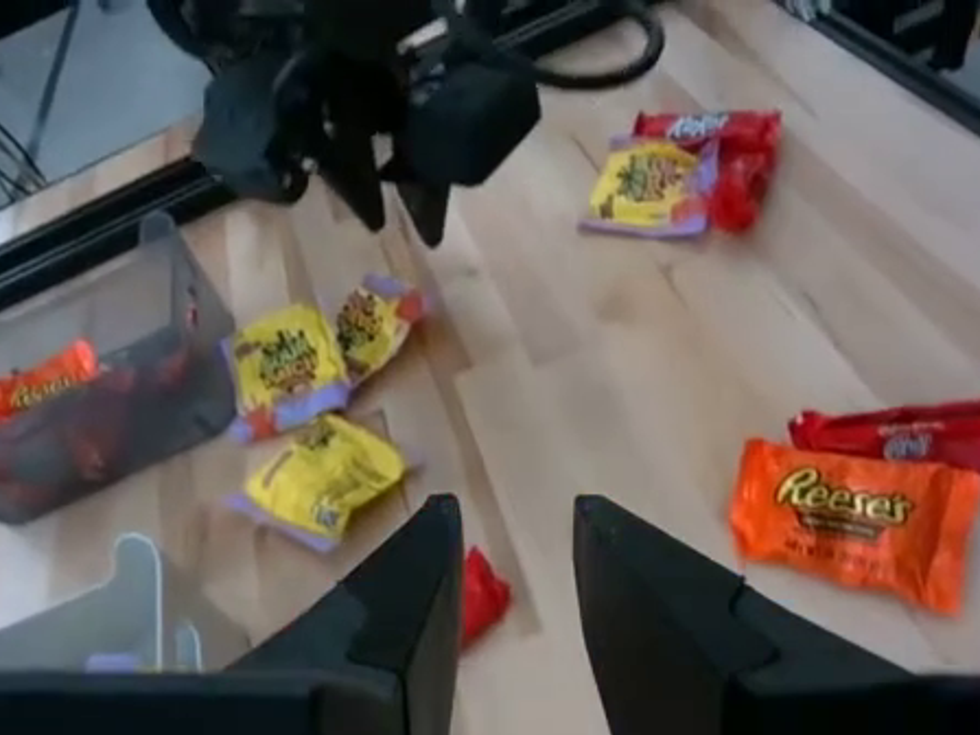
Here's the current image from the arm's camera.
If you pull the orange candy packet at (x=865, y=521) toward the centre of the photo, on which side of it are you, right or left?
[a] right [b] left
[b]
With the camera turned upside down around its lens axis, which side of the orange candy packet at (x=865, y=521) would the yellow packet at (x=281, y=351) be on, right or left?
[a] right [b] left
[a]
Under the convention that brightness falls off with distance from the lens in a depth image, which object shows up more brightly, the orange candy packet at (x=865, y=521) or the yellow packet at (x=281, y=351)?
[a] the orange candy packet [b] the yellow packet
[a]
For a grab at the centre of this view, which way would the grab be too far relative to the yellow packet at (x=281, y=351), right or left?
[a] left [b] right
[b]
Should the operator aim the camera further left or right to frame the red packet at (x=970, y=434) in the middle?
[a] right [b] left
[a]
